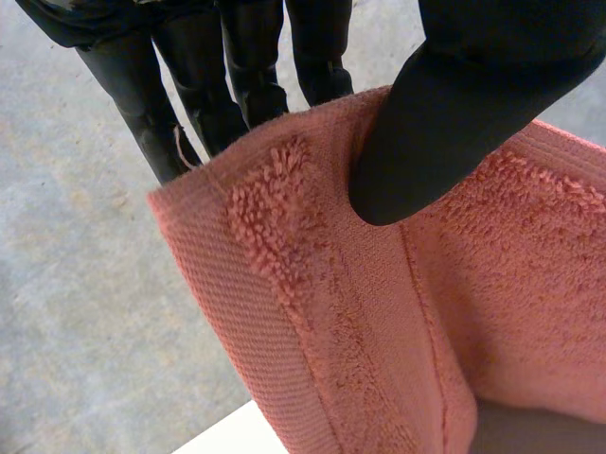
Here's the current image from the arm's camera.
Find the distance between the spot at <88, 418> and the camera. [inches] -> 23.0 inches
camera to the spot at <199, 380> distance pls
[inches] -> 24.9 inches
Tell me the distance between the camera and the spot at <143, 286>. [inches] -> 24.2 inches
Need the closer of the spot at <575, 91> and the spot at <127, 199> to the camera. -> the spot at <127, 199>
